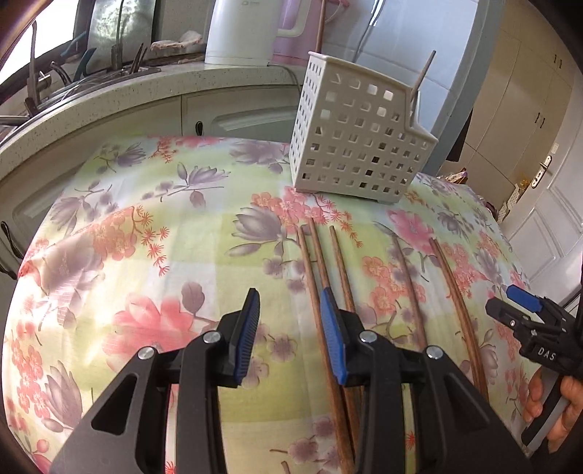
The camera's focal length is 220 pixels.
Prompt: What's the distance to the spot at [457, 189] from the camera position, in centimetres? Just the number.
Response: 39.7

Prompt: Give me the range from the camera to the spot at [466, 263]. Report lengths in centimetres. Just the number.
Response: 23.8

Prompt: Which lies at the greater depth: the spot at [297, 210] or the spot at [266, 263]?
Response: spot at [297, 210]

